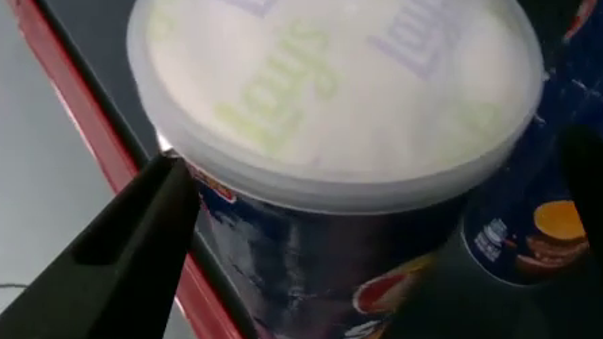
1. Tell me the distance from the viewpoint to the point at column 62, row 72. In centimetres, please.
37.8 cm
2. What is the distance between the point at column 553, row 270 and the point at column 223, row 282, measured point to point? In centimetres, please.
18.2 cm
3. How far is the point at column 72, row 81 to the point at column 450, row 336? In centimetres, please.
33.1 cm
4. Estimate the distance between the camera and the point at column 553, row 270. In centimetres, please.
22.5 cm
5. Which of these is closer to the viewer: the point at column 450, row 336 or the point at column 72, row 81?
the point at column 450, row 336
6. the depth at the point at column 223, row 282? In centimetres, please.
26.4 cm
